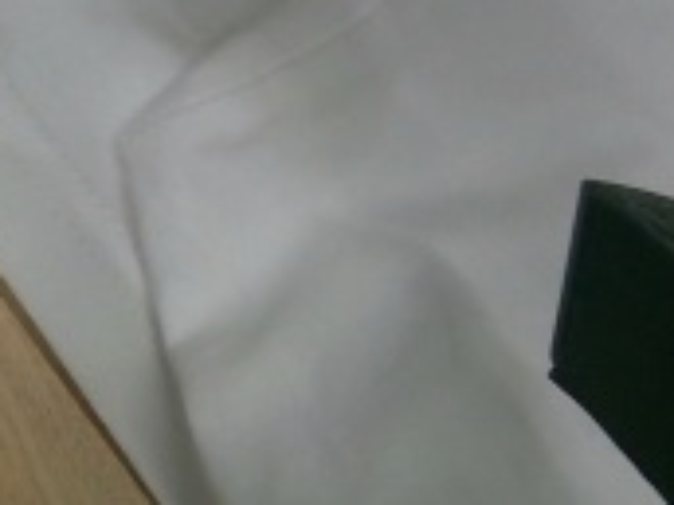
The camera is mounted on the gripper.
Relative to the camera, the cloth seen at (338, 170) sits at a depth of 14.6 centimeters.
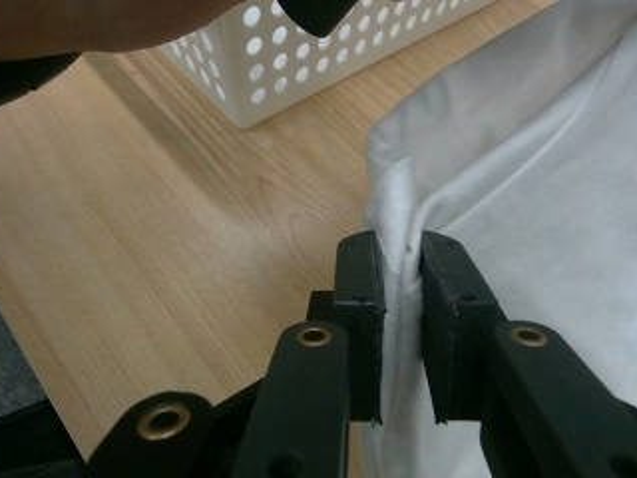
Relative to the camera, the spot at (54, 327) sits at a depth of 19.5 centimeters.
